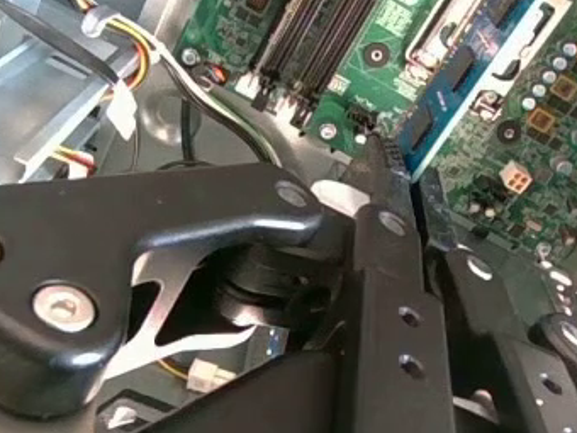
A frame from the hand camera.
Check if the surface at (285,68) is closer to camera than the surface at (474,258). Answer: no
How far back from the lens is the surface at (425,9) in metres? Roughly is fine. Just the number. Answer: 0.29
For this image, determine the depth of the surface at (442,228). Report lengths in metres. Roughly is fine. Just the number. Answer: 0.14
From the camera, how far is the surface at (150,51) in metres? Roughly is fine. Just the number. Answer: 0.30
